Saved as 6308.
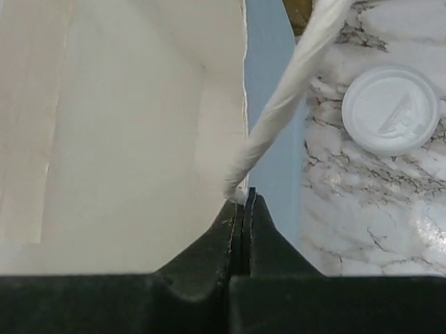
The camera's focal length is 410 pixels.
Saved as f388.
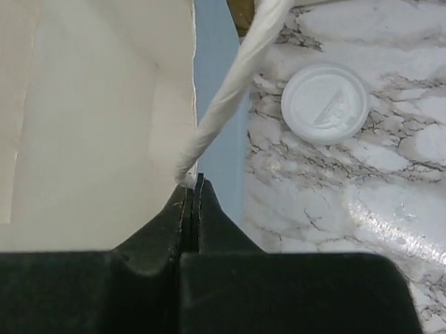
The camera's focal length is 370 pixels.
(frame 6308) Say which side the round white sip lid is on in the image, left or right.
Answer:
right
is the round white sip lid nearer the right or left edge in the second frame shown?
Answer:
right
